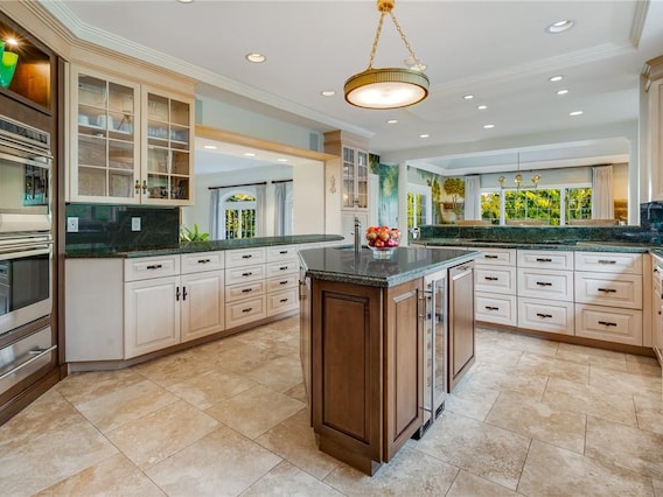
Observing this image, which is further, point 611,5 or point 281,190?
point 281,190

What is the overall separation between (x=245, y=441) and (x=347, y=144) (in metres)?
4.41

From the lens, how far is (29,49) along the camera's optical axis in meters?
2.46

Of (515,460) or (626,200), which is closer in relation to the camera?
(515,460)

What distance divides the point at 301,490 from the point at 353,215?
4.55 m

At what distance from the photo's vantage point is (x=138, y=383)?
269cm

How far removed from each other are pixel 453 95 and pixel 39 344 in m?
4.31

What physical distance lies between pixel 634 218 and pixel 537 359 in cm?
280

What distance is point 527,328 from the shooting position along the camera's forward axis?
3.86m

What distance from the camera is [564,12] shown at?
2606mm

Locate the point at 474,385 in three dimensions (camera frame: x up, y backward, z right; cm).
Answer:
(-98, -270, 102)

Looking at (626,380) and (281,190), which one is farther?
(281,190)

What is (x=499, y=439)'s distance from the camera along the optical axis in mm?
2030

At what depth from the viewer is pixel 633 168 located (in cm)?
544

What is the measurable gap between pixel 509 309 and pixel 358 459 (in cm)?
280

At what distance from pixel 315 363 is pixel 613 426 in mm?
1757

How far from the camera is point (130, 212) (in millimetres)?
3383

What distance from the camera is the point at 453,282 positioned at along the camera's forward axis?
238 cm

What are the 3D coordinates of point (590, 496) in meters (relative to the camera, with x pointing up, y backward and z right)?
(-1.04, -1.60, 1.08)

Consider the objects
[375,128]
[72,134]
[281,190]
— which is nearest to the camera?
[72,134]

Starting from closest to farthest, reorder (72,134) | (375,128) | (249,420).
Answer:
(249,420) → (72,134) → (375,128)

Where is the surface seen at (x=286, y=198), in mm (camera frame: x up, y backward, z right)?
(1110, -8419, -1015)

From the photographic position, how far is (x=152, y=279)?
10.0ft
